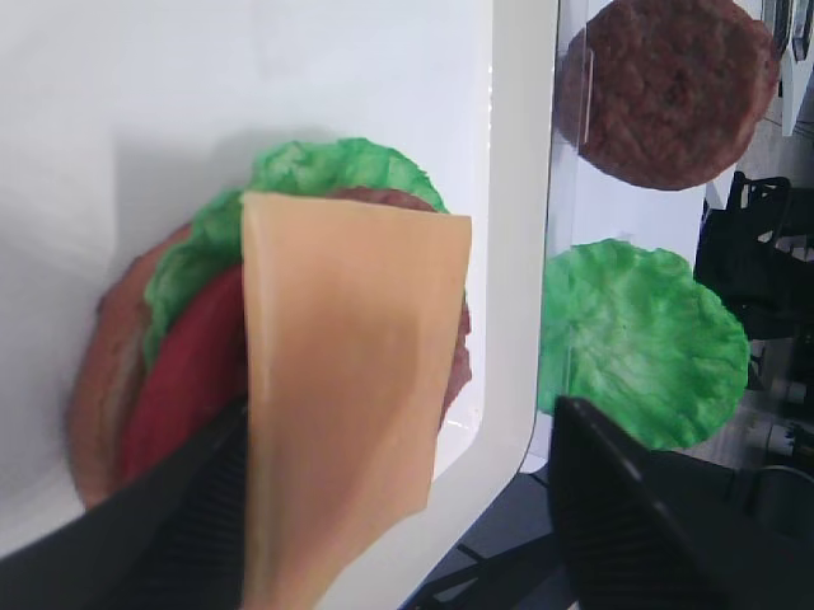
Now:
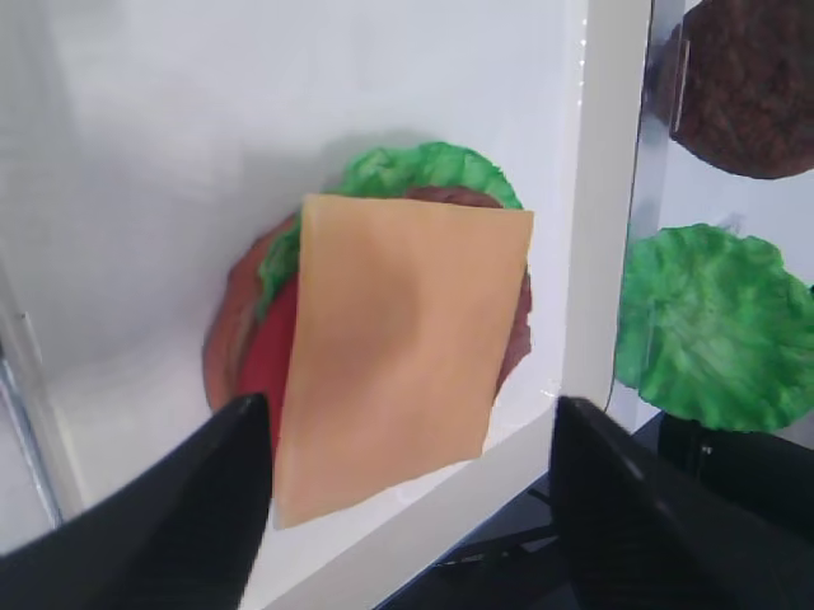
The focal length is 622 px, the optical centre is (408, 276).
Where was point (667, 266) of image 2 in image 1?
[577, 284]
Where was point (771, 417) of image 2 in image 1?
[689, 432]
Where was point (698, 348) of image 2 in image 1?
[613, 367]
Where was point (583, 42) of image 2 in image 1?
[491, 46]
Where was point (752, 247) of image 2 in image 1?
[661, 259]
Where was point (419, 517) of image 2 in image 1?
[344, 592]
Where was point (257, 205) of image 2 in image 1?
[136, 214]
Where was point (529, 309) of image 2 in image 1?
[468, 330]
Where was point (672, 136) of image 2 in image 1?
[578, 151]
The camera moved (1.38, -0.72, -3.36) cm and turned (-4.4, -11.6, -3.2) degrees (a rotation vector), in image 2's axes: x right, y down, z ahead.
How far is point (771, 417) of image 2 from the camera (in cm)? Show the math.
Same point in image 1: (689, 432)
Lens distortion: small
With the camera's turn undone = (689, 432) rotated by (4.4, 11.6, 3.2) degrees = (842, 418)
Parallax in x = 842 - 771 = 71 px
Pixels from centre = 842 - 408 = 434 px
Depth = (focal length * move right - pixels from centre * move ahead) / parallax = (622 * 1.38 - 434 * (-3.36)) / 71 = (858.36 - (-1458.24)) / 71 = 2316.6 / 71 = 32.6 cm
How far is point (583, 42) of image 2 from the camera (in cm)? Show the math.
Same point in image 1: (491, 46)
Lens distortion: small
With the camera's turn undone = (491, 46) rotated by (4.4, 11.6, 3.2) degrees = (645, -15)
Parallax in x = 645 - 583 = 62 px
Pixels from centre = 645 - 408 = 237 px
Depth = (focal length * move right - pixels from centre * move ahead) / parallax = (622 * 1.38 - 237 * (-3.36)) / 62 = (858.36 - (-796.32)) / 62 = 1654.68 / 62 = 26.7 cm
